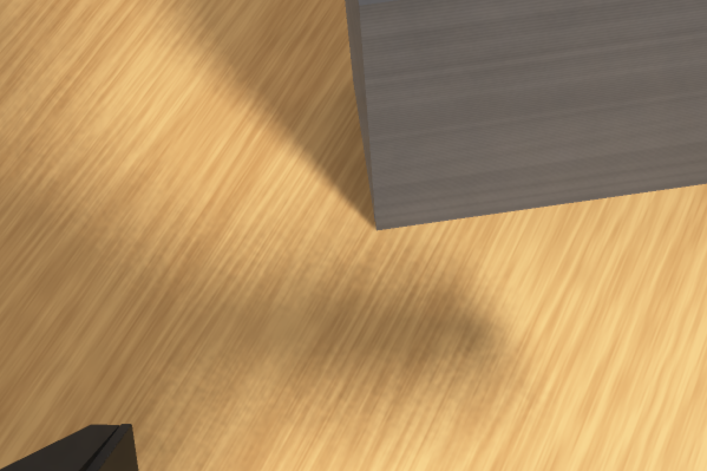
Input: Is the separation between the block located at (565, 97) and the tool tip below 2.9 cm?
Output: no
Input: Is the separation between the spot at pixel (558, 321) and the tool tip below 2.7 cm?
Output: no
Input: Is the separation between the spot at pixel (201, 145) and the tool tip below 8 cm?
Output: no
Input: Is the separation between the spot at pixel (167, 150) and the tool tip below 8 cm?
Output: no
